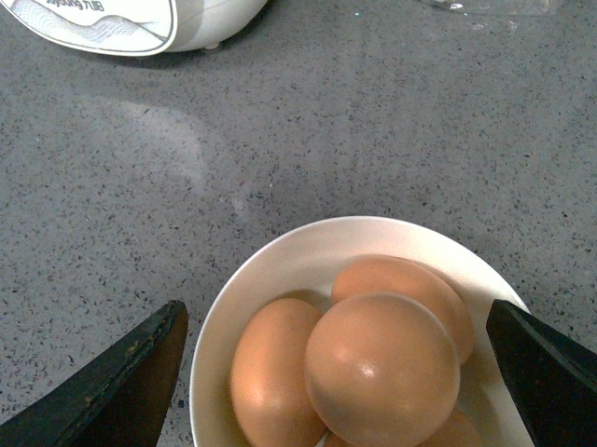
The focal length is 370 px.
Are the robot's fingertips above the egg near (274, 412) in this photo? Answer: yes
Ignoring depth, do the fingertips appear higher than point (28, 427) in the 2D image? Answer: yes
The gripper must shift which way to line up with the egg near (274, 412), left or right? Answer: left
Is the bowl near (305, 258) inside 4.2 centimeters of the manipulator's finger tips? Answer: no
